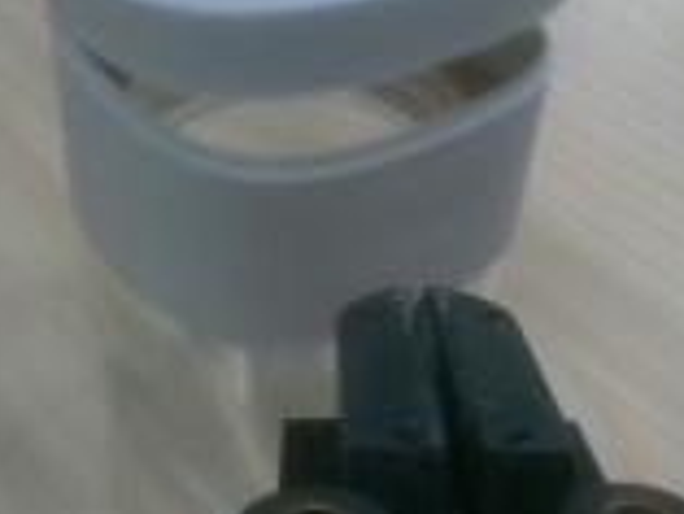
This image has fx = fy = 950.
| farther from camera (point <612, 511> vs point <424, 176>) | point <424, 176> |
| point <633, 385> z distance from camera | 0.24 metres |
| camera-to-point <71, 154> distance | 0.16 metres |
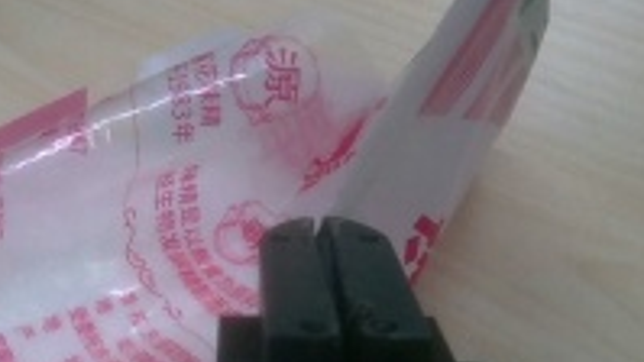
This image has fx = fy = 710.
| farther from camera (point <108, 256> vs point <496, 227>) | point <496, 227> |
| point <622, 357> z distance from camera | 0.17 metres |
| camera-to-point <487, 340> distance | 0.17 metres |
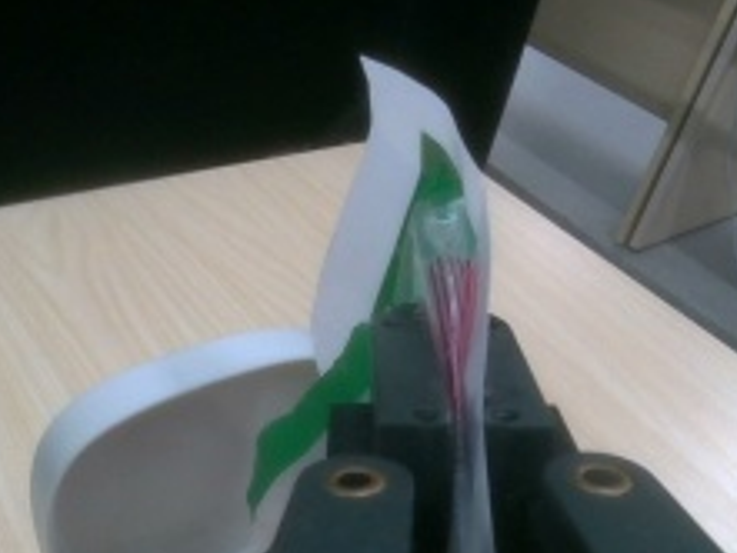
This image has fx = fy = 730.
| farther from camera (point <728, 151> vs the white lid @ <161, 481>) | point <728, 151> |
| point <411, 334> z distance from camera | 0.11 metres |
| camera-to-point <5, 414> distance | 0.34 metres |
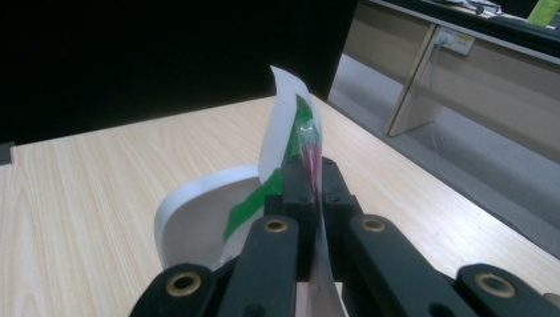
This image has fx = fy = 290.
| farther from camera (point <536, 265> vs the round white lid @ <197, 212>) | point <536, 265> |
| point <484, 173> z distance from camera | 1.77 metres |
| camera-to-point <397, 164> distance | 0.50 metres |
